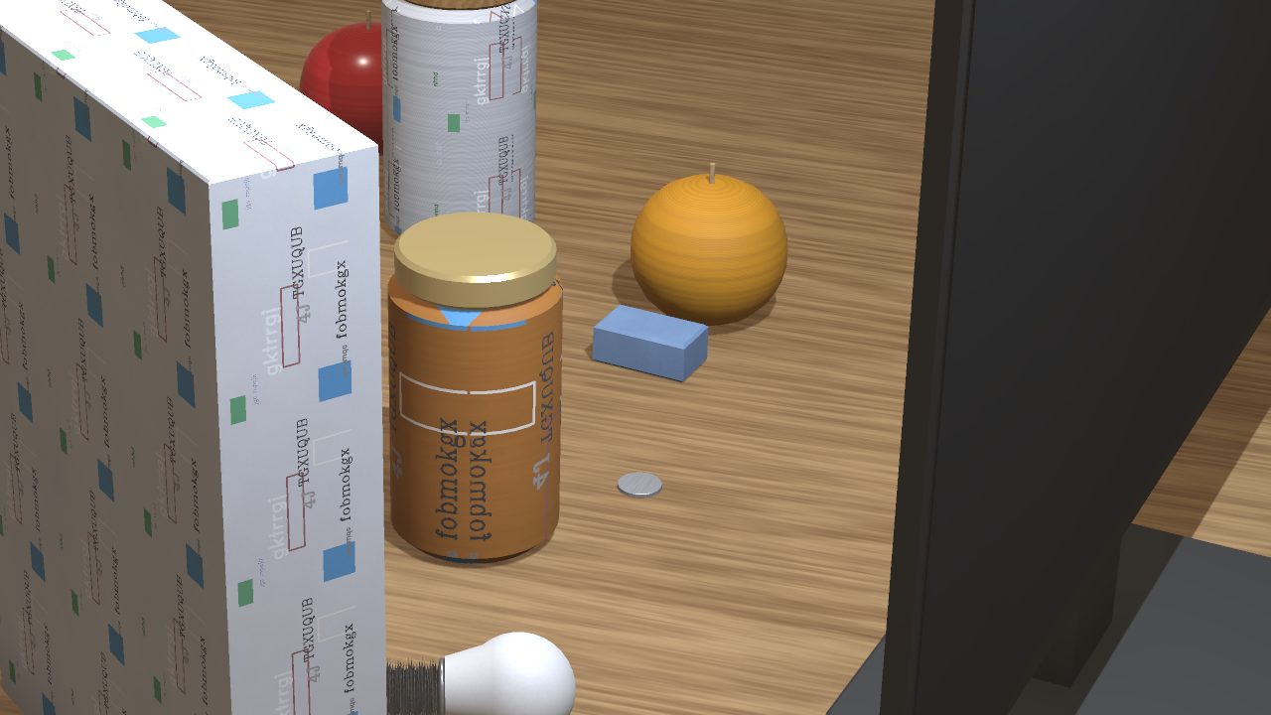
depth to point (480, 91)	57 in.
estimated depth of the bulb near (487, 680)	43 in.
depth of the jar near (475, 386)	46 in.
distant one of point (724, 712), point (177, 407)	Point (724, 712).
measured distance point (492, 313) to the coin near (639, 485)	6 in.
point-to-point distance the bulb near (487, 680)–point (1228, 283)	14 in.
